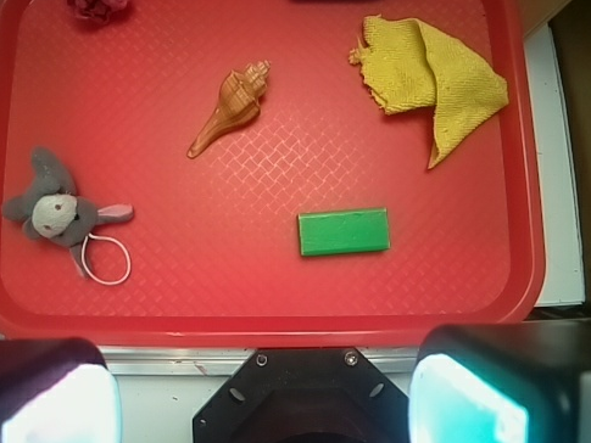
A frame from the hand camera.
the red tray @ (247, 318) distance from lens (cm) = 28
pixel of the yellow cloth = (428, 77)
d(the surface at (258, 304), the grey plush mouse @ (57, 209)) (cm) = 15
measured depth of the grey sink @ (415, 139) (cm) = grey sink not visible
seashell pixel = (230, 107)
